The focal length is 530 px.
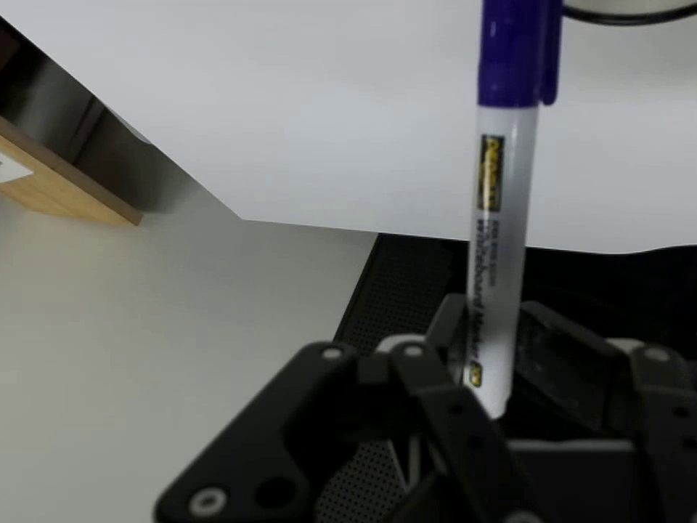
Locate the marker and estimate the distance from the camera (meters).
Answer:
[502,189], 0.132 meters

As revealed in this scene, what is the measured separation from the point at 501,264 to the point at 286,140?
387 millimetres

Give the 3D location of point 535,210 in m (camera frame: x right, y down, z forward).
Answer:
(0.159, -0.043, 0.440)

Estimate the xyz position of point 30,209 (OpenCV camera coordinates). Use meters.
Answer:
(-0.824, -0.135, 1.472)

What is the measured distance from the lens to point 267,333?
115.1cm

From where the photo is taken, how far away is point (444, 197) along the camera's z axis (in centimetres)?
48.0

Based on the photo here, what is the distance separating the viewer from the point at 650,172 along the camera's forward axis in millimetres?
345

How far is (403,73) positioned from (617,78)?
0.134m

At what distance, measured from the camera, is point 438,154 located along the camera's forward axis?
0.424m

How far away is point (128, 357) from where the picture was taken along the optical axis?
3.909 feet

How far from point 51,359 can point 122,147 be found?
0.575m

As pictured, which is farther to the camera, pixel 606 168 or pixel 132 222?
pixel 132 222

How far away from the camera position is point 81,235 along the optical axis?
54.58 inches

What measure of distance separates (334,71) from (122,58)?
0.212m

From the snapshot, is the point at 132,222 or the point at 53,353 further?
the point at 132,222

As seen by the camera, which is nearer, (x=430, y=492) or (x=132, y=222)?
(x=430, y=492)

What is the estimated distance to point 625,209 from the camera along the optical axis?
0.392m

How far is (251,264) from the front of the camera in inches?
48.50
